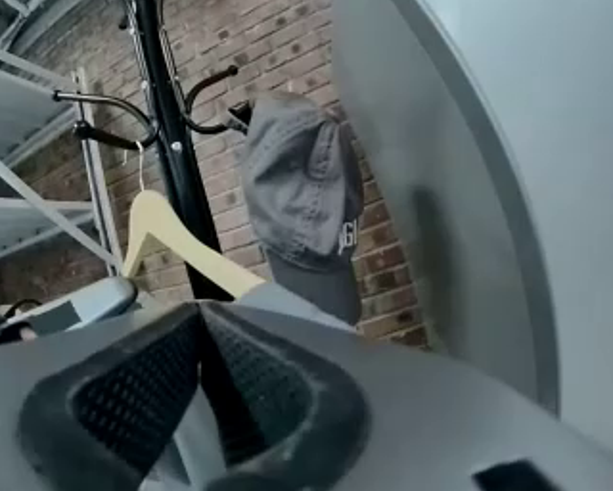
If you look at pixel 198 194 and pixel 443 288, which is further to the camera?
pixel 443 288

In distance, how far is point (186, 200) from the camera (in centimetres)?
34.4

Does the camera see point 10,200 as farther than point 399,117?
Yes

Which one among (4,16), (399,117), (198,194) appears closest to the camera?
(198,194)

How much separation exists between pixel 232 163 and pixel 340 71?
1.405 ft

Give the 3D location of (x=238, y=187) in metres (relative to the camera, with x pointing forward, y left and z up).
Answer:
(0.866, 0.202, 0.174)

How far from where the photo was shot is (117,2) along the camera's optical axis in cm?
79.3

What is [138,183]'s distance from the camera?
89.1 cm

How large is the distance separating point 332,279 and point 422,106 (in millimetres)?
223

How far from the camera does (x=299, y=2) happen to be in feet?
2.512

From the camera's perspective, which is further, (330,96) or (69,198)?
(69,198)

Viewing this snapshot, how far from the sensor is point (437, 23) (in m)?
0.203

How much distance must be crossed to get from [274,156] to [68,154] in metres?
1.191

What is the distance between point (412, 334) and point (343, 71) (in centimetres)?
73.9

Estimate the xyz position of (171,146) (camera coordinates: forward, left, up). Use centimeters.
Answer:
(32.5, 16.7, 12.2)

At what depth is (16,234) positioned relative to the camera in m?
0.793

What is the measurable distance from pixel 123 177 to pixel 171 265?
37.9 cm

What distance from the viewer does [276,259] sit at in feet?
0.979

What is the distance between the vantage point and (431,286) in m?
0.688

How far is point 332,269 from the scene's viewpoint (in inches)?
12.41

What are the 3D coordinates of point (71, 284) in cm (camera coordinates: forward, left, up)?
(98.8, 95.0, -23.0)

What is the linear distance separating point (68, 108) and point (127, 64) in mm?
312

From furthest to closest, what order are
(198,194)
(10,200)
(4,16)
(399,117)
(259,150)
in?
(4,16) → (10,200) → (399,117) → (198,194) → (259,150)
